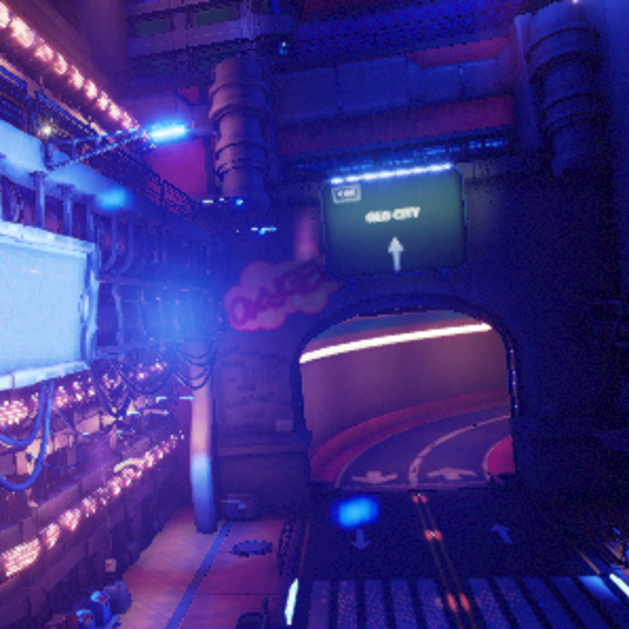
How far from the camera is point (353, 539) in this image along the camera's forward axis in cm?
3429

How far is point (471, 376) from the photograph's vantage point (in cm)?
7449

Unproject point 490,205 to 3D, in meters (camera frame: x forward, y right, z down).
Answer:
(38.78, 9.22, -5.84)

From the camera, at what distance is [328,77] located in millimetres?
40480

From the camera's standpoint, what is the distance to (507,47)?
40267mm

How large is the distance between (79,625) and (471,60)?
35578 millimetres

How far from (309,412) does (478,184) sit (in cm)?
2085

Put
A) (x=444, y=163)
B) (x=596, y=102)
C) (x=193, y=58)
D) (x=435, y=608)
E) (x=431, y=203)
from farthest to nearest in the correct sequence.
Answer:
(x=193, y=58), (x=444, y=163), (x=431, y=203), (x=596, y=102), (x=435, y=608)

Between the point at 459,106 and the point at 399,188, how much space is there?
21.8ft

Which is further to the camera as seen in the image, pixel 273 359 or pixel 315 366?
pixel 315 366

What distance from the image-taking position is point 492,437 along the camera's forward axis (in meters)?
57.2

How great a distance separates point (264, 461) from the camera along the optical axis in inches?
1534

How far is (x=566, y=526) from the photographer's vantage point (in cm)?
3485

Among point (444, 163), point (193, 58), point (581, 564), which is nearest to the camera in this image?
point (581, 564)

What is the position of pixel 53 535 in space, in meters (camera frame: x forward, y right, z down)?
(22.39, -9.21, 7.76)

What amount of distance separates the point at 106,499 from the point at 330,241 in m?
19.1

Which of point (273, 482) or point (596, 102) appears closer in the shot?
point (596, 102)

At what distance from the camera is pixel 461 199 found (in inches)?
1503

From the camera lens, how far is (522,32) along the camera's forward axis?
3841 cm

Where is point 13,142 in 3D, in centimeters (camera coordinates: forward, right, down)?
(1307, -615, -349)

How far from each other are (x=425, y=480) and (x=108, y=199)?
32.6 meters

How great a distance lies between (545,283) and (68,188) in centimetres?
2913

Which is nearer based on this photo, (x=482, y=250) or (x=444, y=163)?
(x=482, y=250)
